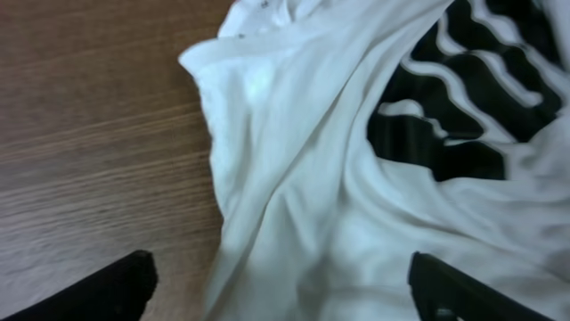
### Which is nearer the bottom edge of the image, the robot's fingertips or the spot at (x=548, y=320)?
The spot at (x=548, y=320).

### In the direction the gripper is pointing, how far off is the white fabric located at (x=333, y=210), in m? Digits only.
0.039

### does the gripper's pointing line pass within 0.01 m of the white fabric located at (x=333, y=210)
No.

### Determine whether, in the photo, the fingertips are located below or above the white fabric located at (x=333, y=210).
Below.

